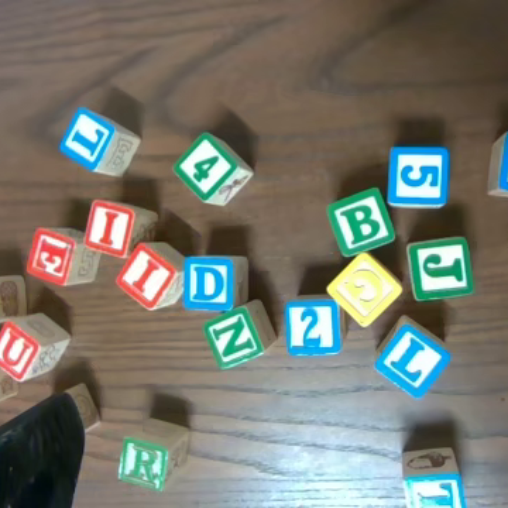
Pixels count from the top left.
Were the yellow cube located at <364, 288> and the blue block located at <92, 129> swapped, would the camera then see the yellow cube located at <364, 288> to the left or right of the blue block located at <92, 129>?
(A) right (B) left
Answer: (B) left
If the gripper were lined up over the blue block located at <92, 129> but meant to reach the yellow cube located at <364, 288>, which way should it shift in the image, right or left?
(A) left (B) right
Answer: (B) right
